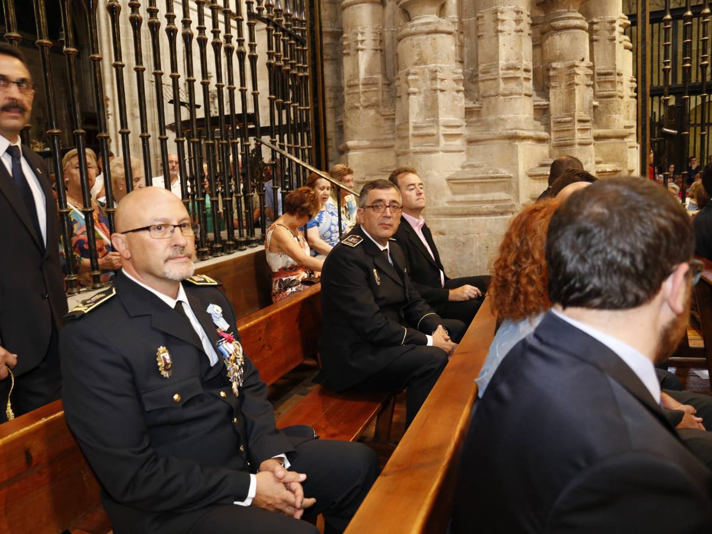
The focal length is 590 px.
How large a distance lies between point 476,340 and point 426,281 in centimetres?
164

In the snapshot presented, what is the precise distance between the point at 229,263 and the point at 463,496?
115 inches

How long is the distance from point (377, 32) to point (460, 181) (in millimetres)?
1596

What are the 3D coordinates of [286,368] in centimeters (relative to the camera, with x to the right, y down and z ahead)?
(-36, 52, 306)

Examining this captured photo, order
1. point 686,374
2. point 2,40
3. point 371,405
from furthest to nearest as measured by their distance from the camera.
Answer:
point 2,40 → point 686,374 → point 371,405

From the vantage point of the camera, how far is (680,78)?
46.4 ft

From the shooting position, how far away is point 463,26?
5155 mm

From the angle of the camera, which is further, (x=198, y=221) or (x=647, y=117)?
(x=647, y=117)

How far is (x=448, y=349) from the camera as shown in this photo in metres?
3.10

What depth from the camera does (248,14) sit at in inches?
173

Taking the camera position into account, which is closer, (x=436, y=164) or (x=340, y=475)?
(x=340, y=475)

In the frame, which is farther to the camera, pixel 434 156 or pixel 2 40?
pixel 2 40

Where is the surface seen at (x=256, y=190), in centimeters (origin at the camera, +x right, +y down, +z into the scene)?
(-88, -68, 523)

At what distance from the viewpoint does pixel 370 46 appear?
17.4 feet

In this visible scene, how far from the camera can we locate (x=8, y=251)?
1.99 meters

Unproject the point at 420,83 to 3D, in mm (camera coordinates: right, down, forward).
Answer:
(529, -1511, 4882)

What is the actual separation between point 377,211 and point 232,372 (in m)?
1.47

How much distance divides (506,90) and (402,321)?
258cm

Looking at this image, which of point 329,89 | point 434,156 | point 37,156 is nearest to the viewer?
point 37,156

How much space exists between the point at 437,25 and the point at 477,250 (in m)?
1.86

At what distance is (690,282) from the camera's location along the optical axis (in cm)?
96

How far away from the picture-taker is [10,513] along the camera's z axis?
4.76 ft

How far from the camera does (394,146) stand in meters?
5.33
